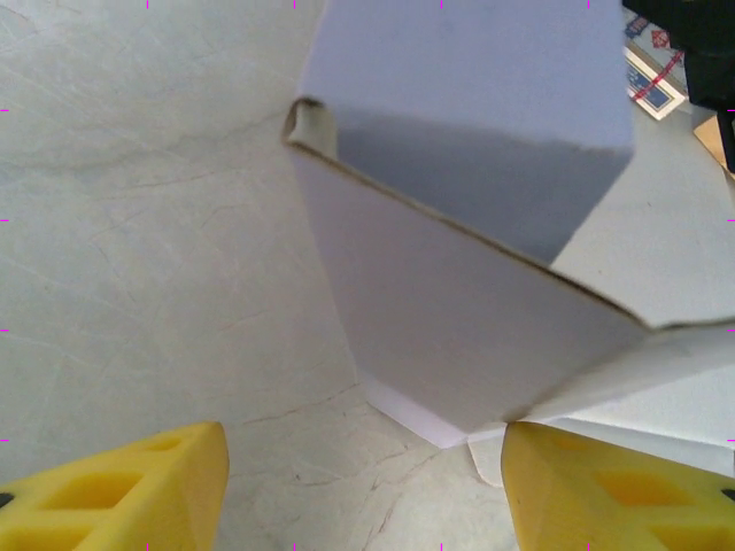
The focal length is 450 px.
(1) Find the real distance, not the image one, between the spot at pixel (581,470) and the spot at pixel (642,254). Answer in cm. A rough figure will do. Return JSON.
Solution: {"result_cm": 18}
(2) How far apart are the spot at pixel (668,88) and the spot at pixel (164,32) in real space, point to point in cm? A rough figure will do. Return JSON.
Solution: {"result_cm": 26}
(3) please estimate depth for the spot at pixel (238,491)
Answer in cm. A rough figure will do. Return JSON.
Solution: {"result_cm": 13}
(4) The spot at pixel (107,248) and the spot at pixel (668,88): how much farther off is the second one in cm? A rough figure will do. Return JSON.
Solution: {"result_cm": 10}
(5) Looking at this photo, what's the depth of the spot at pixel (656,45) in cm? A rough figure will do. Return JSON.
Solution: {"result_cm": 24}
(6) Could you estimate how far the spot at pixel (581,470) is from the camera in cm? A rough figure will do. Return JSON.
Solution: {"result_cm": 7}
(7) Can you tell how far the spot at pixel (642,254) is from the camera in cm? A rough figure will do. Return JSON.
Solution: {"result_cm": 21}
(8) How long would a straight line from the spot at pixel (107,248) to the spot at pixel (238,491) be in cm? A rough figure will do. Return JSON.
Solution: {"result_cm": 9}
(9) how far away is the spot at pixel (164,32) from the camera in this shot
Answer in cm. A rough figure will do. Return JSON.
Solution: {"result_cm": 18}
